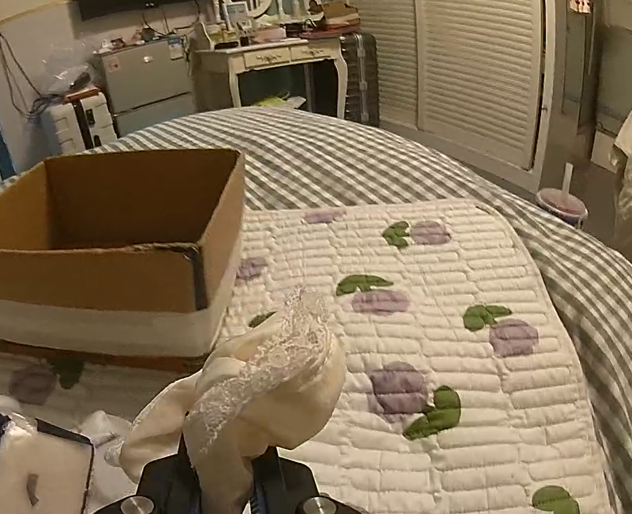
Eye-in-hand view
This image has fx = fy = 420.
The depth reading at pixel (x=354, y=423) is 25.8 cm.
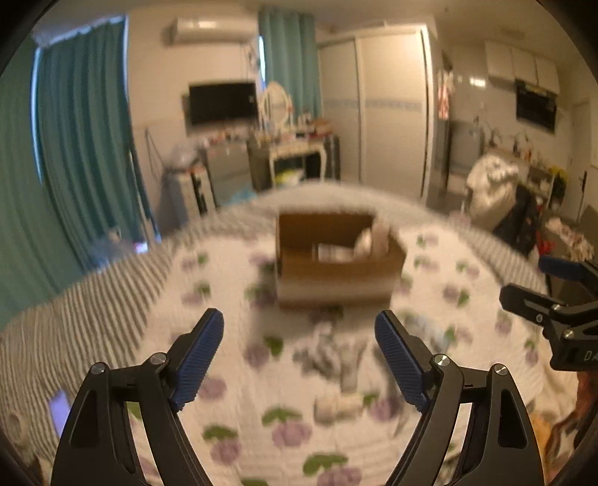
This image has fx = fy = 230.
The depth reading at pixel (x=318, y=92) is 247.3 cm.
